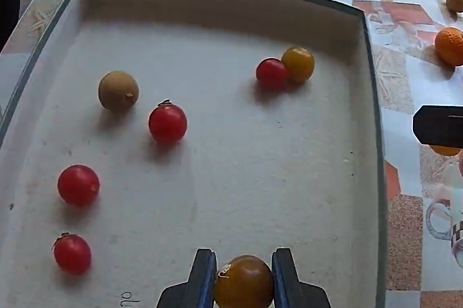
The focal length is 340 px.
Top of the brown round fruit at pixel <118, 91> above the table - 0.03 m
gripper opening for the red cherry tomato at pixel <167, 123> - 0.02 m
